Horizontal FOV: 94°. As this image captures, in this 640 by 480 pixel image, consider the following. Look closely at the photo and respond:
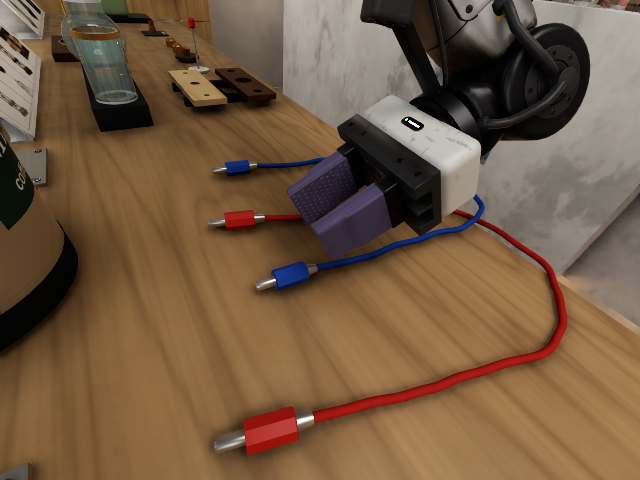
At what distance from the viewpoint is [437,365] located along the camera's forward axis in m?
0.21

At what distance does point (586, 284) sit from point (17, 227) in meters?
1.70

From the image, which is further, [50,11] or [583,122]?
[50,11]

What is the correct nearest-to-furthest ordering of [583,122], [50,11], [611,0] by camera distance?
[583,122] → [50,11] → [611,0]

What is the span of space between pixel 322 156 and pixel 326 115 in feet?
6.09

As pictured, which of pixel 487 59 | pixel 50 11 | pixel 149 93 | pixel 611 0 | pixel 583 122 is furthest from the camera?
pixel 611 0

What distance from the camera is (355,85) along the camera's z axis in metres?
1.79

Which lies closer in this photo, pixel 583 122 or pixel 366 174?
pixel 366 174

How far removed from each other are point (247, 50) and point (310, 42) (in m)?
0.95

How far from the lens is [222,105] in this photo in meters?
0.55

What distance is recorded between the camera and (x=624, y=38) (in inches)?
33.00

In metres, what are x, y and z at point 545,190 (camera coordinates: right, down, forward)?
(0.842, -0.185, 1.115)

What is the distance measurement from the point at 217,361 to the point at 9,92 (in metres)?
0.51

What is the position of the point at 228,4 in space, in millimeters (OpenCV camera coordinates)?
(-739, -1901, 2413)

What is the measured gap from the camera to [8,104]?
1.284 feet

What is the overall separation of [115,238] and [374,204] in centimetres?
24.1

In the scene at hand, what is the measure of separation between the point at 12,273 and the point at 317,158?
0.33 meters

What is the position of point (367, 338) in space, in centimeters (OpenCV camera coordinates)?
(3.6, 7.4, 22.5)

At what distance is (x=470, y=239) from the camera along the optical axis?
0.33 m

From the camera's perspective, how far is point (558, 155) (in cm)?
104.9

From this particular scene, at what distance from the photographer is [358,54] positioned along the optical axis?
1.70 m

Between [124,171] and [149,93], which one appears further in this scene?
[149,93]

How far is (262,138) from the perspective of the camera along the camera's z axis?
46.4 cm
